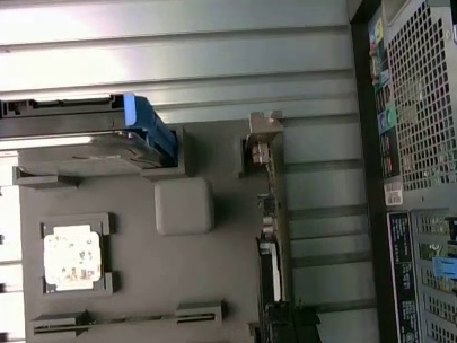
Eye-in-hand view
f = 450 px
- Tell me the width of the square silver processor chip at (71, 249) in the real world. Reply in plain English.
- Looks like 4.3 cm.
